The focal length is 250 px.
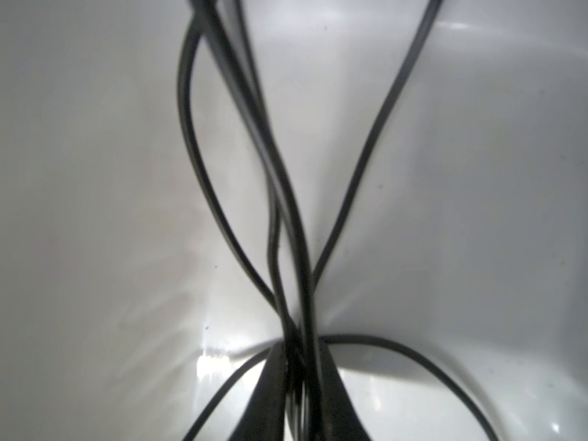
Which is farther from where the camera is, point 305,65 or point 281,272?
point 281,272

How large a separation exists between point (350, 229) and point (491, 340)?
0.061 meters

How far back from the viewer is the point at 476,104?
7.2cm

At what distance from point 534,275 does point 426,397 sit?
56 mm

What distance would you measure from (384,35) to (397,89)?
1.5cm

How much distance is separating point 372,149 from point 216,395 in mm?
110

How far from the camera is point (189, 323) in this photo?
0.107 m

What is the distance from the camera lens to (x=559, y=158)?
72 mm

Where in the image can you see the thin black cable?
(301, 237)

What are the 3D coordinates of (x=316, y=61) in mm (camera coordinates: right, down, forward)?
(7, -46, 74)

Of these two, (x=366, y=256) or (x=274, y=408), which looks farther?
(x=366, y=256)

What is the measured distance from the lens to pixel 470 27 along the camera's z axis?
0.224 feet

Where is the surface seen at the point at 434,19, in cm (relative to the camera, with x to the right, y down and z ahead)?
(4.1, -5.5, 7.0)

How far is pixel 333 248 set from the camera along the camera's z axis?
0.295 ft

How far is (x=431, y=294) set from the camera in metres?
0.087

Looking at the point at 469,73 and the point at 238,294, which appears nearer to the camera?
the point at 469,73

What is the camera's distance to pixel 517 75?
2.70 inches

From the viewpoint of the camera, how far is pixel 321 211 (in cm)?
8.8
